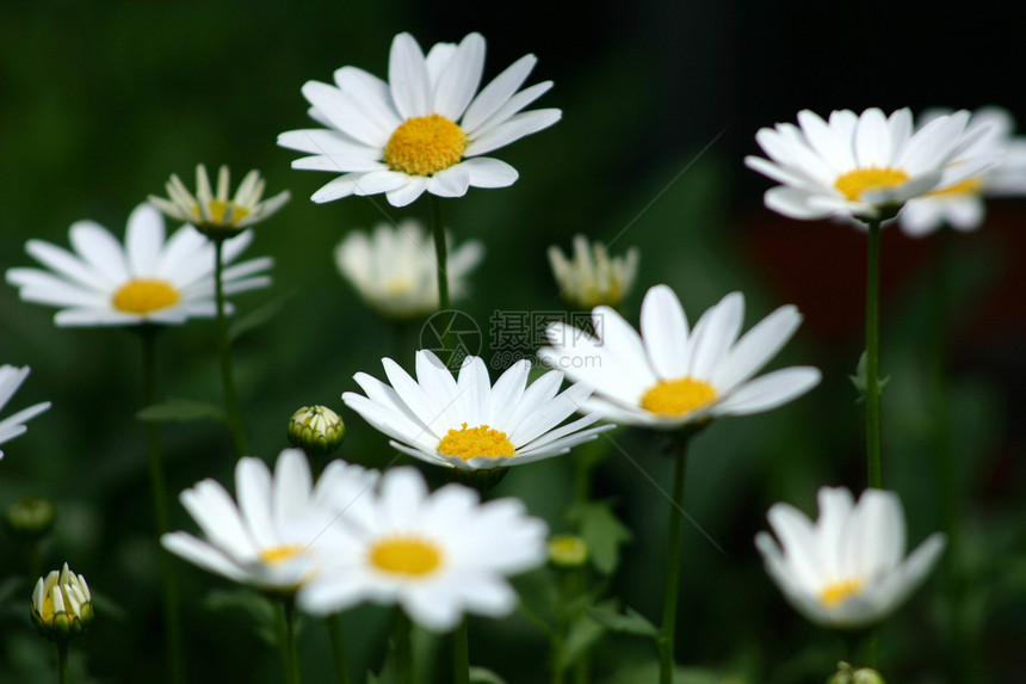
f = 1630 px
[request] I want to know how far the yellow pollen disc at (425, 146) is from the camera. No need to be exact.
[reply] The estimated depth of the yellow pollen disc at (425, 146) from the camera is 276 millimetres.
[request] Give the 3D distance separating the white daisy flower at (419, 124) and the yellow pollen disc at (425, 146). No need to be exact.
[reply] A string stretched from the white daisy flower at (419, 124) to the yellow pollen disc at (425, 146) would measure 7 millimetres.
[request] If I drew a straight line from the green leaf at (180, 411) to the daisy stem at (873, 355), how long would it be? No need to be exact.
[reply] The estimated distance from the daisy stem at (873, 355) to the green leaf at (180, 411) is 113 millimetres.
